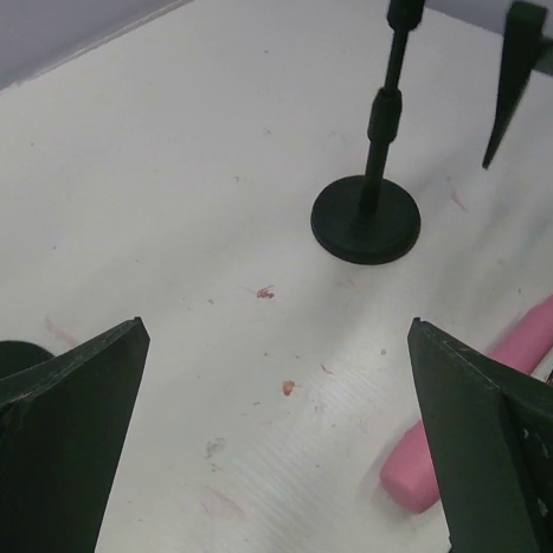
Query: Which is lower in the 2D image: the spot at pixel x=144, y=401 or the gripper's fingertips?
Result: The spot at pixel x=144, y=401
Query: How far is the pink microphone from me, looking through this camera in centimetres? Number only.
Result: 30.0
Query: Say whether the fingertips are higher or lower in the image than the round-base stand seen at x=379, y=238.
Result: Lower
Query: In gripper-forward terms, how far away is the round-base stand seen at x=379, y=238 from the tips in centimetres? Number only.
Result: 23.0
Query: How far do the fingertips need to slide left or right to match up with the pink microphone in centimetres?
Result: 7.9 right
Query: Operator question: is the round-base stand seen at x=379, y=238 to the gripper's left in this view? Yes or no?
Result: No
